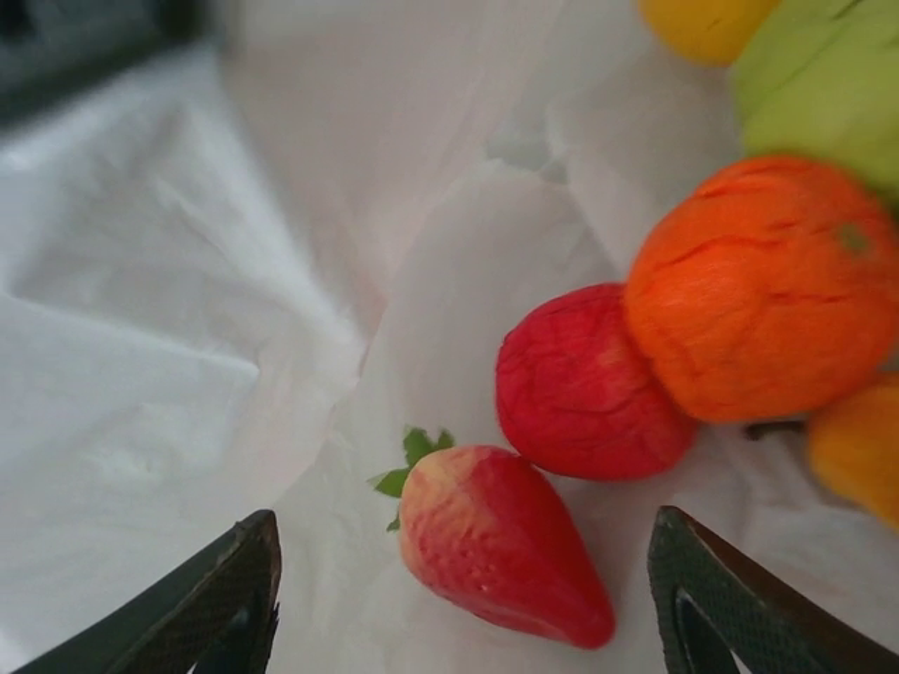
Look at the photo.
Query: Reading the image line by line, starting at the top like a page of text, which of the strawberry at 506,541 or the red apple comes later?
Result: The strawberry
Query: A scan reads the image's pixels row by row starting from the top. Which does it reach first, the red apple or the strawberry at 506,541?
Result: The red apple
